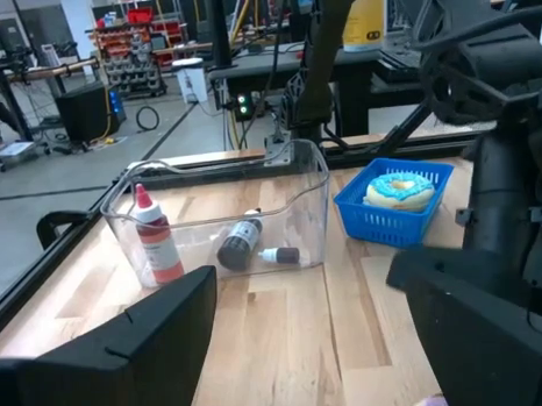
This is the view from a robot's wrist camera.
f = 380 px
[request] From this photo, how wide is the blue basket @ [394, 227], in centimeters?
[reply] ~11.6 cm.
